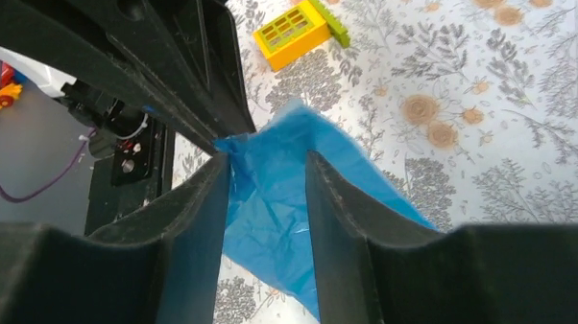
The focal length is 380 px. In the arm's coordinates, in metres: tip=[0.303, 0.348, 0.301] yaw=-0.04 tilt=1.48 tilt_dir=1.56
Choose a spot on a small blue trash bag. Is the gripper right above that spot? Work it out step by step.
Small blue trash bag: at (267, 240)
Where the gripper would land: (372, 283)
Error right in the picture ≈ -0.020 m
Error up in the picture ≈ -0.017 m, after correcting for the viewing angle (in raw pixels, the point is above the landing spot)
Picture right, in the arm's axes = (cos(yaw), sin(yaw)) = (cos(-0.04), sin(-0.04)) = (0.999, -0.040)
Picture up, in the arm's axes = (-sin(yaw), cos(yaw)) = (0.040, 0.999)
Move = error right · picture right + error up · picture up = -0.020 · (0.999, -0.040) + (-0.017) · (0.040, 0.999) = (-0.021, -0.016) m
Goal = tip + move = (0.303, 0.348) + (-0.021, -0.016) = (0.282, 0.332) m
Length of the move = √((-0.021)² + (-0.016)²) = 0.026 m
Lined up (within 0.02 m)? 0.026 ≥ 0.02, so no
